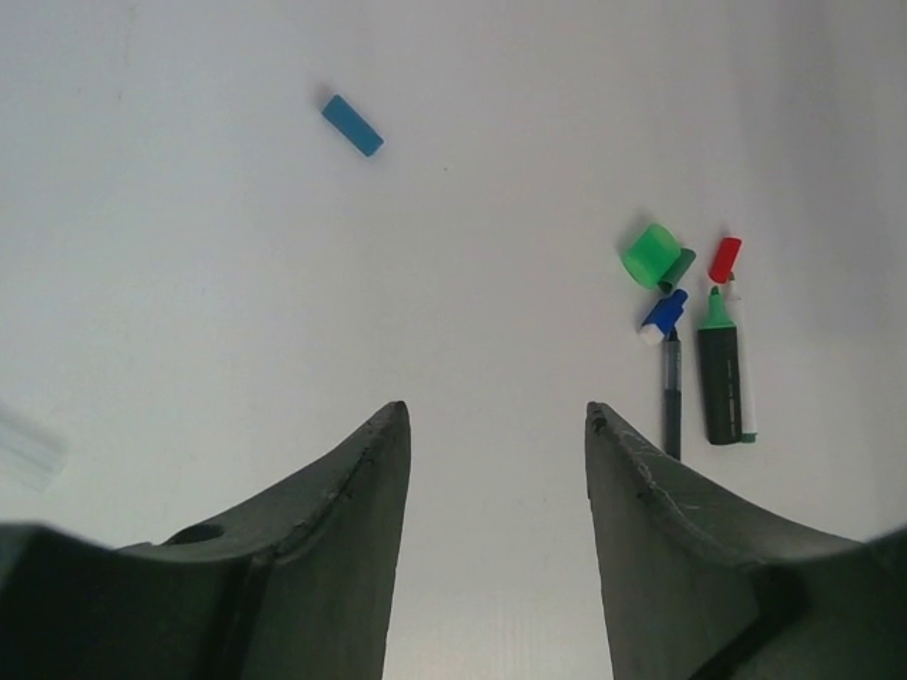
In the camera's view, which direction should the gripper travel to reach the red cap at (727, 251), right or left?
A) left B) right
B)
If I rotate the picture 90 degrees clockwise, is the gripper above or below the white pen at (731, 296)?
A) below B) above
B)
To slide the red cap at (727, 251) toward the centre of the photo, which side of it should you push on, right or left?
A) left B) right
B)
